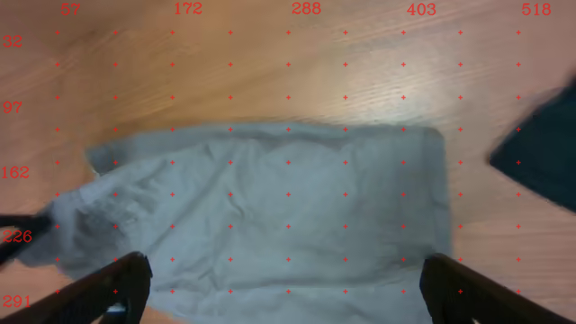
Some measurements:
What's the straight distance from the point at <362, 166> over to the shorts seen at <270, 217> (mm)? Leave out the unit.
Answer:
127
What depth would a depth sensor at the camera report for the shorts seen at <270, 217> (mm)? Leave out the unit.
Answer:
363
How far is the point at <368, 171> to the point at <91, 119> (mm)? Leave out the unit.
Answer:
459
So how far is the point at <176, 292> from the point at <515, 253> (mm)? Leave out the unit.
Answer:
414
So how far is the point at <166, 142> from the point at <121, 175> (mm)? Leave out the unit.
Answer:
75
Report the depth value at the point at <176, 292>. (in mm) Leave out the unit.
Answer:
412
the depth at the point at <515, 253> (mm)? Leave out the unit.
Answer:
287
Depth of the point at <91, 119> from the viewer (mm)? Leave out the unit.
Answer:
490
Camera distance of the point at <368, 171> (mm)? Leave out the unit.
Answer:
329
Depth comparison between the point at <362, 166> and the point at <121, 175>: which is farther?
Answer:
point at <121, 175>
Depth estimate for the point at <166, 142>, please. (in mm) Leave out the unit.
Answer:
416
